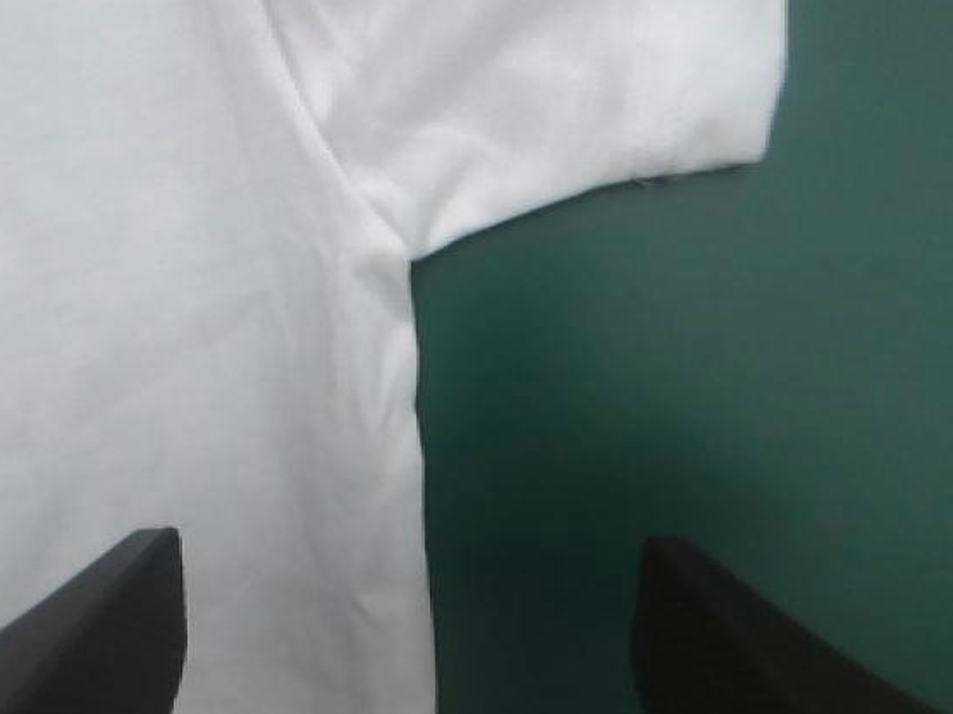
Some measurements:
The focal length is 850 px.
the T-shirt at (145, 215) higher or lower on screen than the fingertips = higher
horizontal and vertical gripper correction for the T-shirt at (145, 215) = left: 5 centimeters / up: 4 centimeters
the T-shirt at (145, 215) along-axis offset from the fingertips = 5 centimeters
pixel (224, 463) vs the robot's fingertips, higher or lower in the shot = higher
